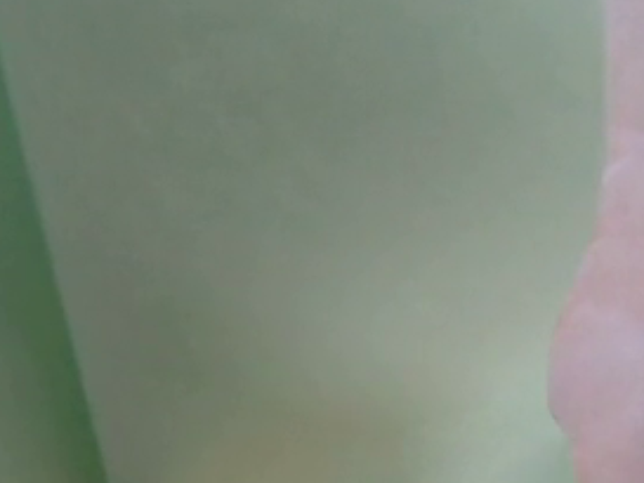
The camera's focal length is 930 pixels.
Camera-to-point at (204, 375) range?
A. 0.07 metres B. 0.02 metres C. 0.04 metres D. 0.01 metres
A

Along the viewing direction, how far away is the point at (333, 208)?
A. 0.16 metres B. 0.62 metres C. 0.31 metres D. 0.08 metres
D

Let me know the depth of the point at (307, 439).
A. 0.15 metres B. 0.08 metres
B

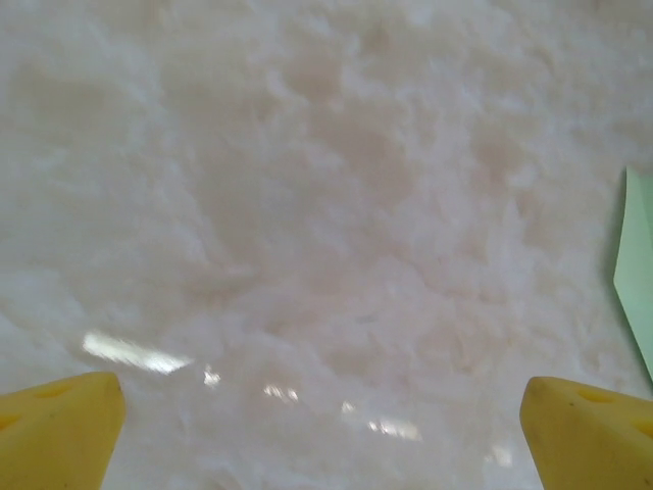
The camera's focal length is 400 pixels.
Camera-to-point at (334, 101) range?
A. 0.26 metres B. 0.15 metres
A

Along the viewing direction, how far away is the point at (299, 224)?
A. 0.23 metres B. 0.05 metres C. 0.02 metres D. 0.11 metres
A

Let me know the depth of the point at (637, 445).
A. 0.06 metres B. 0.04 metres
A

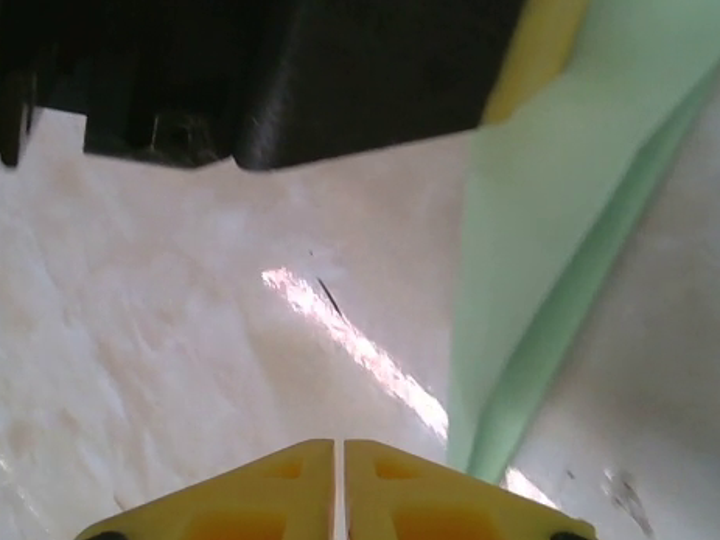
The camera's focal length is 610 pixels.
Camera-to-point at (377, 537) range?
A. 0.06 metres B. 0.11 metres C. 0.04 metres
A

Along the viewing direction, how far away is the point at (293, 184)?
A. 0.15 metres B. 0.23 metres
A

Let me know the depth of the point at (464, 59).
A. 0.16 metres B. 0.08 metres
B

